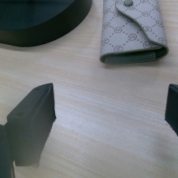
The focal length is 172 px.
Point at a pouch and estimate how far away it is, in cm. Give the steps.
Position in the image: (132, 24)
Edges: (102, 26), (162, 26)
Span in pixels = 162 - 102 = 60 px
Real span ≈ 6.1 cm
Distance from the camera = focal length × real span / span in pixels = 172 × 6.1 / 60 = 17.5 cm
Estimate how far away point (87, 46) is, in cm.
20.2
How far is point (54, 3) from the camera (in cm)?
26.5
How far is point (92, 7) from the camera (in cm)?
24.2
